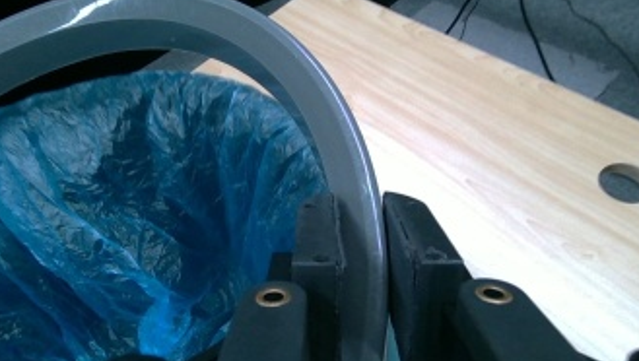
Question: Is the spot at pixel (605, 261) less than 60 cm away from where the picture was taken? Reply YES or NO.
Answer: YES

Question: How much distance lies between the spot at pixel (346, 218) and the spot at pixel (404, 301), point to point? Tell me briefly.
Answer: About 3 cm apart.

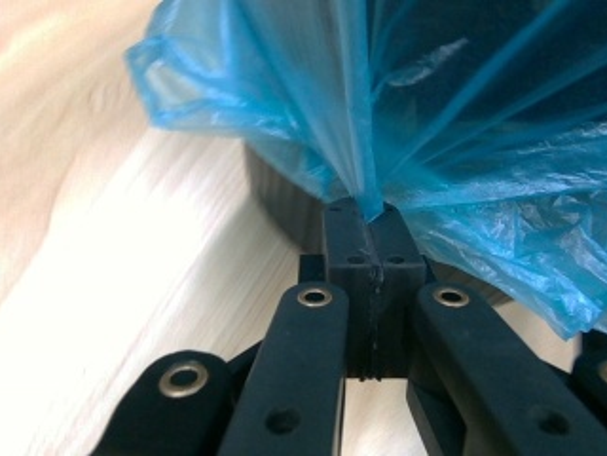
Question: Is the spot at pixel (55, 295) less than 40 cm away from where the picture was taken? Reply YES or NO.
Answer: YES

Question: How much distance lies between the spot at pixel (422, 344) and the spot at pixel (65, 122), point to point? Tell me briefly.
Answer: About 23 cm apart.

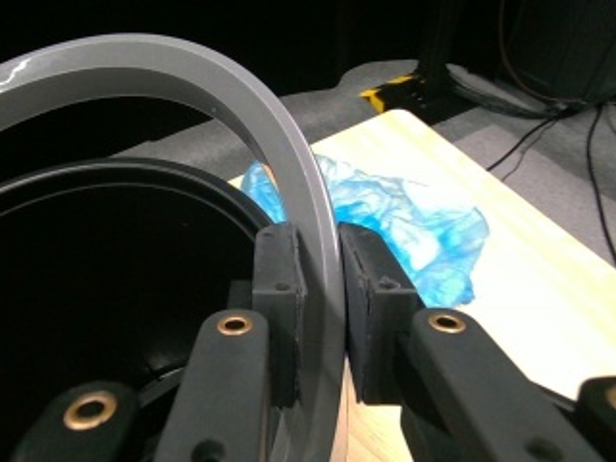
Question: Is the spot at pixel (253, 24) less than 260 cm away from where the picture was taken? Reply YES or NO.
Answer: YES

Question: How much distance lies between the spot at pixel (332, 143) and the spot at pixel (470, 210), point to point? Tell me briefly.
Answer: About 24 cm apart.

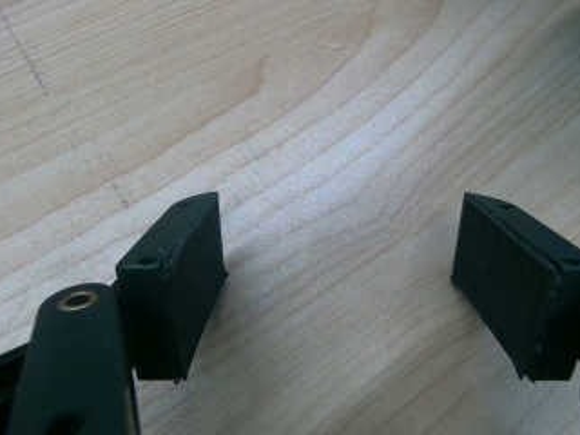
Question: Is the spot at pixel (28, 243) less than 20 cm away from where the picture was taken? Reply YES or NO.
Answer: YES

Question: How much distance lies between the spot at pixel (77, 145) and the spot at pixel (548, 298), point to point? Tell me briefly.
Answer: About 14 cm apart.

